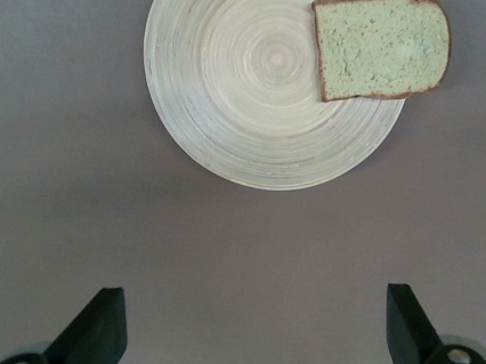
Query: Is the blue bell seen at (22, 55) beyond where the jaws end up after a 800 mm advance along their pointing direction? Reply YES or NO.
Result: Blue bell not visible
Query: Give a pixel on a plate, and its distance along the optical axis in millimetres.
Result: (227, 53), 523 mm
